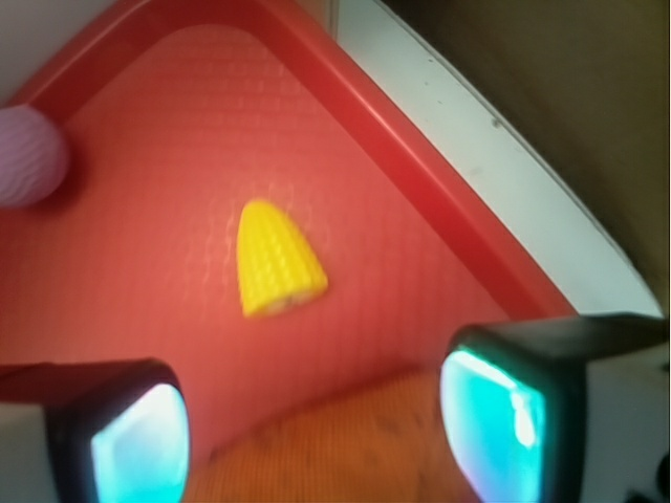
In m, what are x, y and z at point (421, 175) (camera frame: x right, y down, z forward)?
(0.042, -0.033, 0.139)

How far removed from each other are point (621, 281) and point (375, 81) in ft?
0.49

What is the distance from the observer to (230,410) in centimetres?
14.3

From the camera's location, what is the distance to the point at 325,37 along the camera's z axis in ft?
0.47

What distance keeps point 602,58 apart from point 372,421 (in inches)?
5.94

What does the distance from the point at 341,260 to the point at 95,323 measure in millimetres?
111

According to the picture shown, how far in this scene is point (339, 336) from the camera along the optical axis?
14.6 cm

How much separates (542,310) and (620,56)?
0.09 m

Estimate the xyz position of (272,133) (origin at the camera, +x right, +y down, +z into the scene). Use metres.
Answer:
(-0.021, -0.056, 0.155)

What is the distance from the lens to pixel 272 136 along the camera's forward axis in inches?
6.11

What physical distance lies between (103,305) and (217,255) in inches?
2.18

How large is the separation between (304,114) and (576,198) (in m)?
0.13

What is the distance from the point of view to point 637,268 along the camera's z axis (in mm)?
152

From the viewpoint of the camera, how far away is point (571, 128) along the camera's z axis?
0.14 meters

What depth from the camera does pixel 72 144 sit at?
15.5 cm

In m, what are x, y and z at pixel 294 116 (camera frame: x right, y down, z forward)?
(-0.011, -0.064, 0.156)

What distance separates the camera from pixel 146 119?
156 millimetres

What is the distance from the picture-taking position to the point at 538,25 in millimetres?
117
